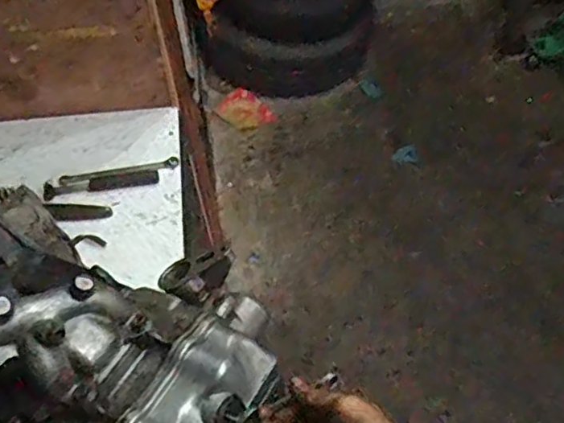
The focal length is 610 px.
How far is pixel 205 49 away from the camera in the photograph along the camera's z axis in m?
1.789

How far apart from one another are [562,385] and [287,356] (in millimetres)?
640

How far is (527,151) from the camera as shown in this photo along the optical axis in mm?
1874

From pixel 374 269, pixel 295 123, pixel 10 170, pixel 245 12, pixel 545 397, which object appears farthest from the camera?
pixel 295 123

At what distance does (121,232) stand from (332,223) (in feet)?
2.657

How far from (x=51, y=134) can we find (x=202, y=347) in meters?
0.641

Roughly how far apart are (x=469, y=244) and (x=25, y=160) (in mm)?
1056

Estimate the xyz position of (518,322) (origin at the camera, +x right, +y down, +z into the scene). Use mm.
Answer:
(573, 268, 1469)

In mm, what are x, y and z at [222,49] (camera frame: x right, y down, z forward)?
(-176, -480, 1800)

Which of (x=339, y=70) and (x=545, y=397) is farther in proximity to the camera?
(x=339, y=70)

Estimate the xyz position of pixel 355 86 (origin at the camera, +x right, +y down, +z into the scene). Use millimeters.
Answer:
(233, -398, 1930)

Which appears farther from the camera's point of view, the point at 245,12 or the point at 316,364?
the point at 245,12

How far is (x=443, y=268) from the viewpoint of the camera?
1535 mm

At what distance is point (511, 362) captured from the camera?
144.9cm

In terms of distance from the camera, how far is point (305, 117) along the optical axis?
1944 mm

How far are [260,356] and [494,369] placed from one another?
1.090 meters

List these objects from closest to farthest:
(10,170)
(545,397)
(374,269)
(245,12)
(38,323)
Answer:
(38,323), (10,170), (545,397), (374,269), (245,12)

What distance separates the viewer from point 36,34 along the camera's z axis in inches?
34.91

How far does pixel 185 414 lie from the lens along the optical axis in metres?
0.461

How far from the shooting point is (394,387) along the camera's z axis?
148.5 centimetres

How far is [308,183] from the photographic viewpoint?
1.974m

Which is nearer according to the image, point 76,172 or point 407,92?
point 76,172

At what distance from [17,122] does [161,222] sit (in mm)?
341
